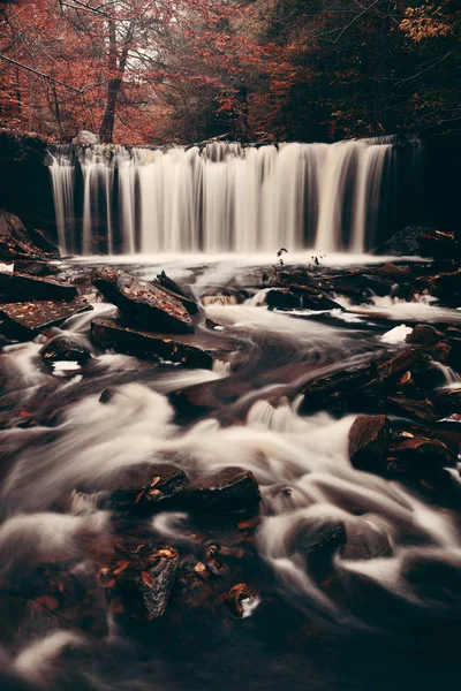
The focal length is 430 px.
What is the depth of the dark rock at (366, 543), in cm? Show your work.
Edge pixels: (340, 549), (392, 549)
True span ≈ 37.8 cm
Span in the image = 392 - 340 = 52 px
Depth = focal length * true span / span in the image = 430 * 37.8 / 52 = 312.6 cm
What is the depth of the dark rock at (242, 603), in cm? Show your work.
Edge pixels: (230, 588), (253, 612)
True span ≈ 20.7 cm
Span in the image = sqrt((253 - 230)^2 + (612 - 588)^2) = 33 px
Depth = focal length * true span / span in the image = 430 * 20.7 / 33 = 269.7 cm
